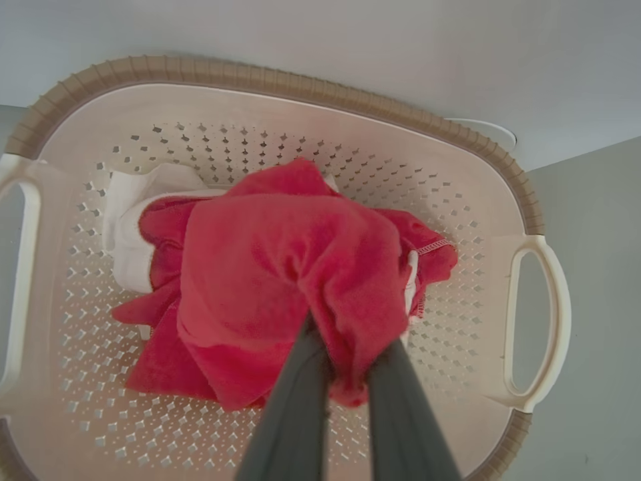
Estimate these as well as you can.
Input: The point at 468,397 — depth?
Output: 216 millimetres.
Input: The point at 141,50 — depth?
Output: 197 millimetres.
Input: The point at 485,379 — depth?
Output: 212 millimetres.
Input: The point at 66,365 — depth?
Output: 198 millimetres.
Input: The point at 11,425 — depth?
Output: 156 millimetres.
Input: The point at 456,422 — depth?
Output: 214 millimetres.
